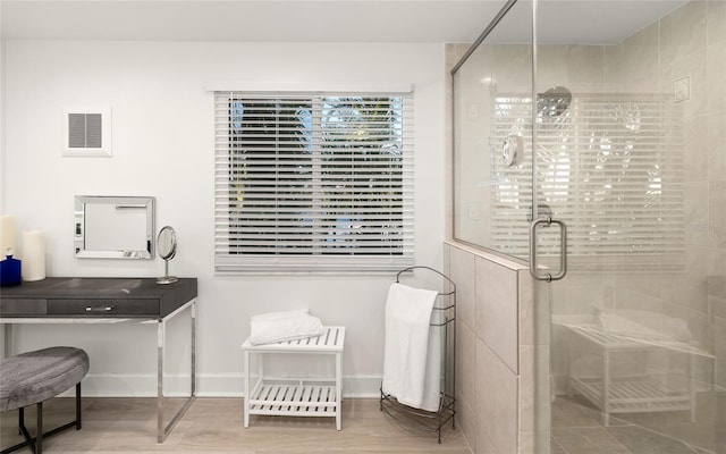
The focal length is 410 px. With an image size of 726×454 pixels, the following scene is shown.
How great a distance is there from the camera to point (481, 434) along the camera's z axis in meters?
2.05

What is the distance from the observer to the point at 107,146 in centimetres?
278

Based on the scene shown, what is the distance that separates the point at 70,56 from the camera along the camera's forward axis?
2777mm

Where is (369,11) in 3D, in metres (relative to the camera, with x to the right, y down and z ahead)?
(0.04, -1.24, 2.36)

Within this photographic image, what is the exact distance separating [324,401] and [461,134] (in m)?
1.89

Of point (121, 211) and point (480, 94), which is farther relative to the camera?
point (121, 211)

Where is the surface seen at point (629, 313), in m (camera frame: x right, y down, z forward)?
(0.76, 0.25, 1.17)

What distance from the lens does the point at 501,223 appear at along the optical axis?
1964 millimetres

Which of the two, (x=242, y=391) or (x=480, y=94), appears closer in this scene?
(x=480, y=94)

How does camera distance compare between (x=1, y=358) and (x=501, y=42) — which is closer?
(x=501, y=42)

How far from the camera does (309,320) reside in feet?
8.41

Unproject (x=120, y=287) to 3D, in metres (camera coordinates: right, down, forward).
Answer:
(-1.45, 0.36, 2.45)

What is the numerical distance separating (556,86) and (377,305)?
1.80 meters

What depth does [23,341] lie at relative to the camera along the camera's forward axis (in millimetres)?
2803

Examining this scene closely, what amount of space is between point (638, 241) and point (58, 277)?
330 cm

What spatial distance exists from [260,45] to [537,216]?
2169 millimetres

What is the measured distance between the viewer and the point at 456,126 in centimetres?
273

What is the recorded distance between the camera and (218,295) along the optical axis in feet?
9.27

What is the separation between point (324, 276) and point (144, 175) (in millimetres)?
1413

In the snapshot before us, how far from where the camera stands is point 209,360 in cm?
282

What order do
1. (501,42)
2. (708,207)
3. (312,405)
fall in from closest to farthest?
(708,207) → (501,42) → (312,405)

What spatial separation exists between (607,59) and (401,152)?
5.41 ft

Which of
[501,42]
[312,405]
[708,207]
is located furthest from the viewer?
[312,405]
